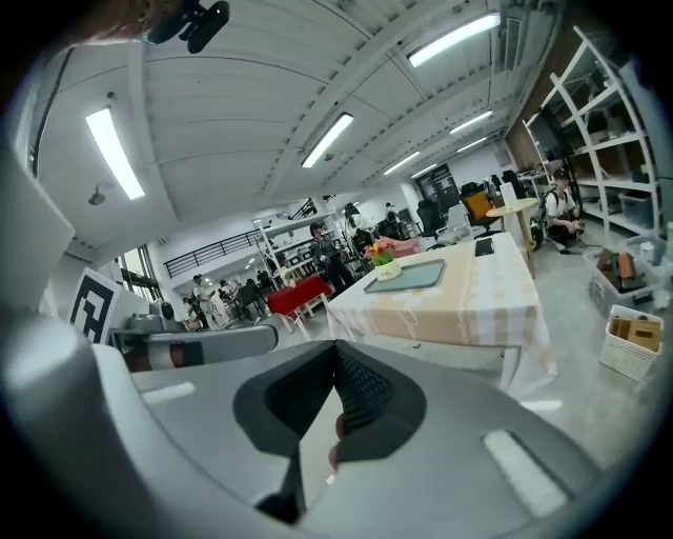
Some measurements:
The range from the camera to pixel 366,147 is 3.25 meters.
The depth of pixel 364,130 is 2.58 meters.
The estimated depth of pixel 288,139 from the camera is 2.11 meters.
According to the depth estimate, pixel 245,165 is 2.22 meters from the camera.
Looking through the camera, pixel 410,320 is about 0.45 meters away.
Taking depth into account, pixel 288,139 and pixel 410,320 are 2.92 meters apart.
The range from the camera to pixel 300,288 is 2.11 meters.
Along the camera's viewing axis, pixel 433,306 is 0.39 meters out.
